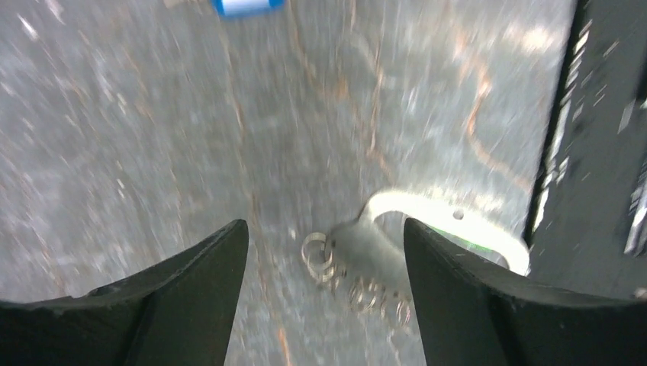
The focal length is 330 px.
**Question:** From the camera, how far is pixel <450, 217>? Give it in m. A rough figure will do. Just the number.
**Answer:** 0.23

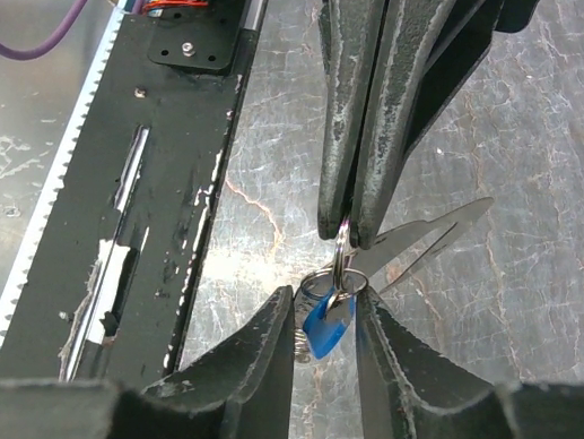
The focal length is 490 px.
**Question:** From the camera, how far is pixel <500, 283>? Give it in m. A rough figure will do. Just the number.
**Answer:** 0.33

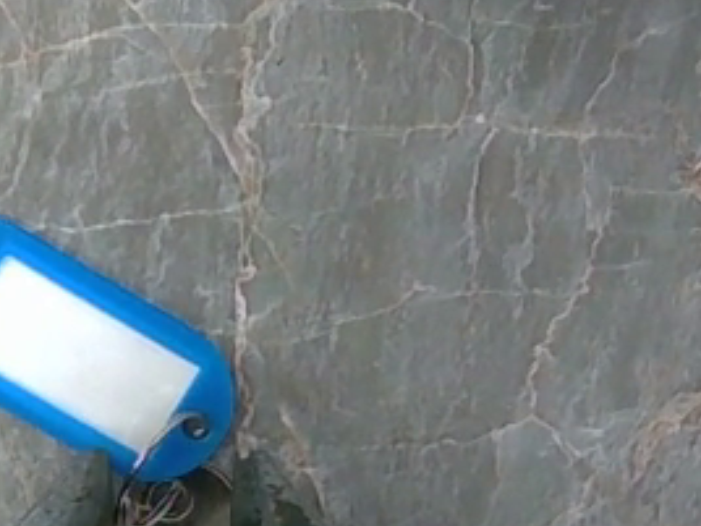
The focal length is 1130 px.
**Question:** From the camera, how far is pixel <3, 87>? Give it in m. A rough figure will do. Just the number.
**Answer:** 0.14

